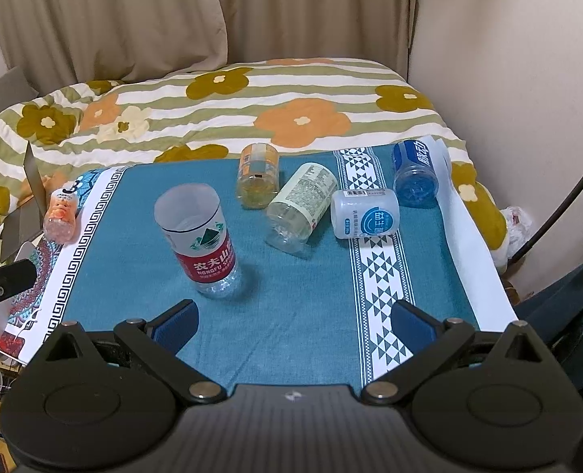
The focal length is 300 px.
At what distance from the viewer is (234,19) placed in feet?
3.672

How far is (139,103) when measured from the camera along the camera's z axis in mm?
1025

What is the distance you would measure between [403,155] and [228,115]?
682mm

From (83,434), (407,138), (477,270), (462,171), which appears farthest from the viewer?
(407,138)

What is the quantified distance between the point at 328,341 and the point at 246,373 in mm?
89

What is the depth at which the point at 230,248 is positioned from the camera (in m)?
0.295

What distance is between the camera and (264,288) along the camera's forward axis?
1.103 feet

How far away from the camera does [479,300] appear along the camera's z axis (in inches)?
10.08

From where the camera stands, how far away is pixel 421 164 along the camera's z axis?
36.5 cm

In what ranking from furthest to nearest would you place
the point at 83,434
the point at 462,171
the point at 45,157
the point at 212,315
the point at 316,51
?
the point at 316,51
the point at 45,157
the point at 462,171
the point at 212,315
the point at 83,434

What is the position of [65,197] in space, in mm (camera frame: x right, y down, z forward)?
(-369, -62, 388)

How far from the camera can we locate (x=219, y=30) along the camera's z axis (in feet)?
3.387

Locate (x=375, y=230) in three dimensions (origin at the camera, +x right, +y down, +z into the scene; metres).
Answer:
(0.096, -0.007, 0.338)

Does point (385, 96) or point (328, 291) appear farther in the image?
point (385, 96)

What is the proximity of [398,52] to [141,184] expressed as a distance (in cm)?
131.9

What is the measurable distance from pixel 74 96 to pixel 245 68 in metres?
0.909

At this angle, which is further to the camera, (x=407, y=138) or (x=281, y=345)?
(x=407, y=138)

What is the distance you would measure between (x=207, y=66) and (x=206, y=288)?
47.19 inches

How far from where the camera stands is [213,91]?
1.003 metres

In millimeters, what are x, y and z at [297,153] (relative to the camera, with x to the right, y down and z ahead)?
(15, -219, 773)

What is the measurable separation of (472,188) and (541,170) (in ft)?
0.919

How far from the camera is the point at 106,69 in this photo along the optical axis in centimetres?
120.9

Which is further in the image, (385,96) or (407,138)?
(385,96)
